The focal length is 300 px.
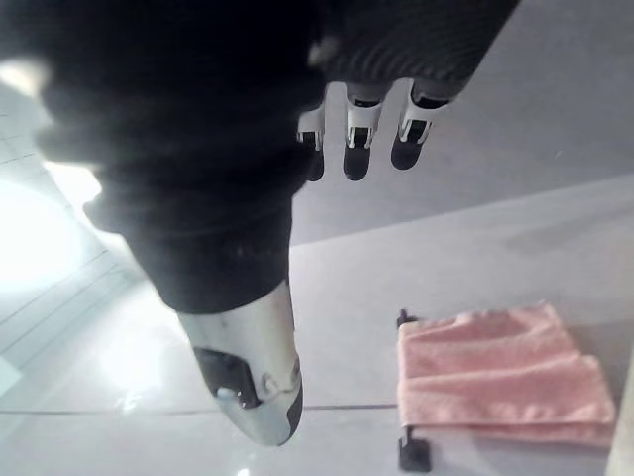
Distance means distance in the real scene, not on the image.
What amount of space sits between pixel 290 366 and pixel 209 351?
2.0 centimetres

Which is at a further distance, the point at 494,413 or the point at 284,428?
the point at 494,413

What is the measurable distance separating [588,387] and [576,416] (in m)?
0.052

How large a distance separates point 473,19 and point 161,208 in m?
0.064

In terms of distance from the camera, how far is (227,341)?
0.061 m

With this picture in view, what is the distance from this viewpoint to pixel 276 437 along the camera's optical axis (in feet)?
0.263

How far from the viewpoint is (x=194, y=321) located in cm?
5.9

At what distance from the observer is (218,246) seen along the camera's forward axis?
53 mm

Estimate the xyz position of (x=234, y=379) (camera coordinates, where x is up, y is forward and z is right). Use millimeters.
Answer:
(-28, 64, -16)

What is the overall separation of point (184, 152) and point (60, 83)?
0.056ft

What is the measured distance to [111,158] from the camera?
4.5 centimetres

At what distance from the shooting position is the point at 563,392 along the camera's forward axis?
0.498 meters

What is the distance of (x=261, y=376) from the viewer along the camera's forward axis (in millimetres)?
66

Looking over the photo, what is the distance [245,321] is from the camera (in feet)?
0.196

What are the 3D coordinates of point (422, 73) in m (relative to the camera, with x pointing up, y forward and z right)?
(0.036, 0.061, 0.023)

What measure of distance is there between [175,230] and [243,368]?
33mm

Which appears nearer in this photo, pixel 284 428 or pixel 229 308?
pixel 229 308

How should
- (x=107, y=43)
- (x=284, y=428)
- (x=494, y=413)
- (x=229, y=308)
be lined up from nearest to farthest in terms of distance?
1. (x=107, y=43)
2. (x=229, y=308)
3. (x=284, y=428)
4. (x=494, y=413)

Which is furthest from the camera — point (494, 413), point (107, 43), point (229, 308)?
point (494, 413)

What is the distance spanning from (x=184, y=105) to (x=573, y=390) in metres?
0.688

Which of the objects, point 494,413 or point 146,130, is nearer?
point 146,130

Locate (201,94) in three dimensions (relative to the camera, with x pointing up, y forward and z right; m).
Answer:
(0.022, 0.042, -0.015)

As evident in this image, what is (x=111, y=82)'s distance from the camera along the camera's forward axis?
0.040 meters
